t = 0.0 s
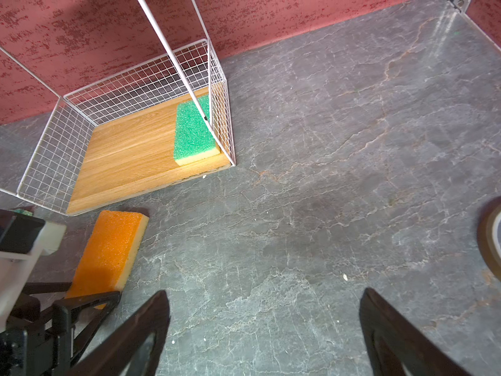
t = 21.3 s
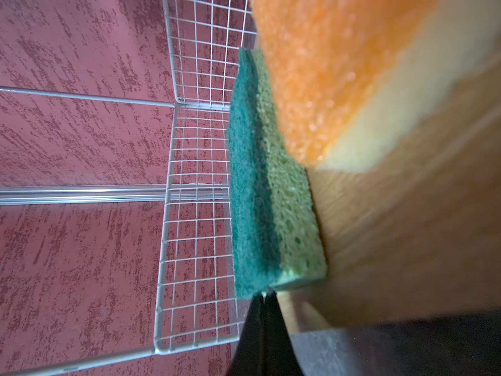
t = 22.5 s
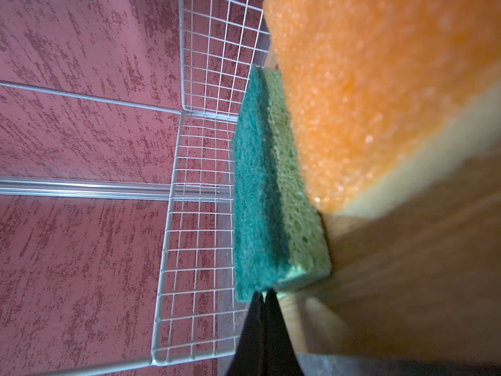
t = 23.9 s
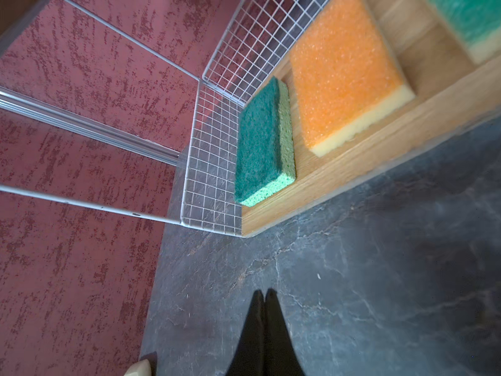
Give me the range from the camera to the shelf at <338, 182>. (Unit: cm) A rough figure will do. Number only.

14

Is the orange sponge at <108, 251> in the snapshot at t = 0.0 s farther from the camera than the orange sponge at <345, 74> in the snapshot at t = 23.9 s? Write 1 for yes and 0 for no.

1

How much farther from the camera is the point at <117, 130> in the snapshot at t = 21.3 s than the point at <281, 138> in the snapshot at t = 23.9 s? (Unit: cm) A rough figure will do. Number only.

22

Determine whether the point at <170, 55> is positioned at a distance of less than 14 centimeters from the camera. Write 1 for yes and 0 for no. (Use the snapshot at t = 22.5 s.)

0

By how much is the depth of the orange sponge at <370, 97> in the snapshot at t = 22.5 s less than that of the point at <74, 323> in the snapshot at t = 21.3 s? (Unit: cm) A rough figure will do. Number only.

46

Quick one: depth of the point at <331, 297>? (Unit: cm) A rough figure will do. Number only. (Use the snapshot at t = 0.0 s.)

22

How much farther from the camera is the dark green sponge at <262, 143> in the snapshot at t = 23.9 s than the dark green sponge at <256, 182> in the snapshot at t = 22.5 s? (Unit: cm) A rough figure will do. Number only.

11

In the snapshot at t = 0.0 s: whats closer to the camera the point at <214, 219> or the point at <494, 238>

point at <494, 238>

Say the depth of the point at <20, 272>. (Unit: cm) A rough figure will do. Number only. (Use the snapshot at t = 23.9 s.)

47

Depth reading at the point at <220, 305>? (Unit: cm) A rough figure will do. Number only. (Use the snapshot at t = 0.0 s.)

25

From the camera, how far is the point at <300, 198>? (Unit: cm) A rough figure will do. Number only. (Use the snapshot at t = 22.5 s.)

8

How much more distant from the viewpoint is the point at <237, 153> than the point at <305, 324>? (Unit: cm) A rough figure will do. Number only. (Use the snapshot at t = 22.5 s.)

5

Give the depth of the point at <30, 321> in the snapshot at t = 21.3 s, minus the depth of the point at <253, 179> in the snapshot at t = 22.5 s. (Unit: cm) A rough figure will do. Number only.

39

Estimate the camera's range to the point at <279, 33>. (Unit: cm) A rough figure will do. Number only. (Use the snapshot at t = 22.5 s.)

9

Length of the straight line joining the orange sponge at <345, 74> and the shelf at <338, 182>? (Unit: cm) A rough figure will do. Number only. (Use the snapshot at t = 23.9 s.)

7

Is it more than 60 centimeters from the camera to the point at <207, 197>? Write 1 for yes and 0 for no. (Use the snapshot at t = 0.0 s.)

0

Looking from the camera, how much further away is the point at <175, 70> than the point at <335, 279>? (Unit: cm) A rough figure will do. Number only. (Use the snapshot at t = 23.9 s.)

29

